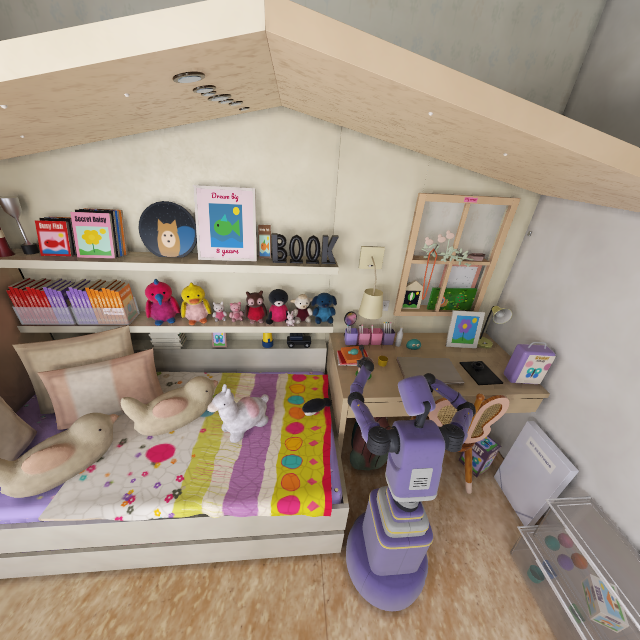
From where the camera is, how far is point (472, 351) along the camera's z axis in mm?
2105

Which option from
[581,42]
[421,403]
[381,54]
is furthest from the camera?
[581,42]

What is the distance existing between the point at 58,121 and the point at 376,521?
1.991 meters

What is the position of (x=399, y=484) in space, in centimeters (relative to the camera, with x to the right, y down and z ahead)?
(32.8, 67.9, 120.0)

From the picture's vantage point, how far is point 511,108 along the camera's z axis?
2.117 feet

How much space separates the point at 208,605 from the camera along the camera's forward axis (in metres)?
1.465

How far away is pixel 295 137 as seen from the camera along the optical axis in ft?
5.173

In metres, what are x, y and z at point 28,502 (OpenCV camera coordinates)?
(-1.329, 0.832, 1.327)

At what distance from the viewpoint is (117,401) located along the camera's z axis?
1.715m

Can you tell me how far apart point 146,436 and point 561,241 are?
263.9 cm

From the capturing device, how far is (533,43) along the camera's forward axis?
151.9cm

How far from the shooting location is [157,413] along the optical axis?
154.7cm

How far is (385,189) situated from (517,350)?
1.258 meters

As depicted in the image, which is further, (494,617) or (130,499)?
(494,617)

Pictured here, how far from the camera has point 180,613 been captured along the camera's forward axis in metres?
1.435

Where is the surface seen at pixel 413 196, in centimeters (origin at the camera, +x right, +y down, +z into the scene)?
(56.9, -75.2, 177.2)

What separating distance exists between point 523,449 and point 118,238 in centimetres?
280.7

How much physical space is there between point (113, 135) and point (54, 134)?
0.345 metres

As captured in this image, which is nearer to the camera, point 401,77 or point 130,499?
point 401,77

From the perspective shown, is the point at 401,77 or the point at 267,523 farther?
the point at 267,523

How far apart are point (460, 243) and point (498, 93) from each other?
153.2cm

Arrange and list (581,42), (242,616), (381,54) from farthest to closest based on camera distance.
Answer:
1. (581,42)
2. (242,616)
3. (381,54)

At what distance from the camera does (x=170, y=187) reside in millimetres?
1646
